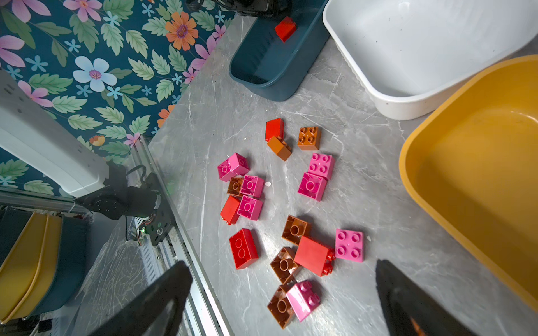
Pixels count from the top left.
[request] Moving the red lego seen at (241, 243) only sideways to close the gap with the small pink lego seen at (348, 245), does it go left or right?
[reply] Right.
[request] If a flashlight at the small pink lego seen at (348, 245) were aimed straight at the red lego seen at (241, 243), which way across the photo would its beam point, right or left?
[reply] Left.
